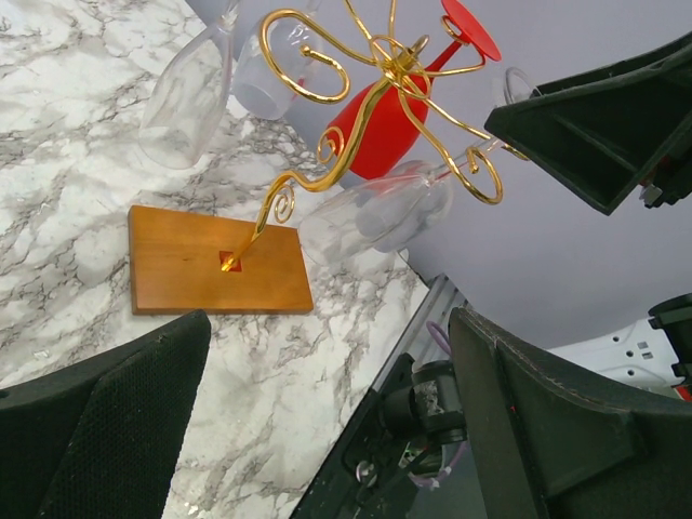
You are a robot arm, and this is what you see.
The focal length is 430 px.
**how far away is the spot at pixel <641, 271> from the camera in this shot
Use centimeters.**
62.1

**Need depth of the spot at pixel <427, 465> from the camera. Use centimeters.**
55.9

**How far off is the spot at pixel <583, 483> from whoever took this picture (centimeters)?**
6.8

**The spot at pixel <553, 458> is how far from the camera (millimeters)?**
77

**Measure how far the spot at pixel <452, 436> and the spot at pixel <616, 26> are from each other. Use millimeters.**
508

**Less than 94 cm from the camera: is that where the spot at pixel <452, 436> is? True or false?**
true

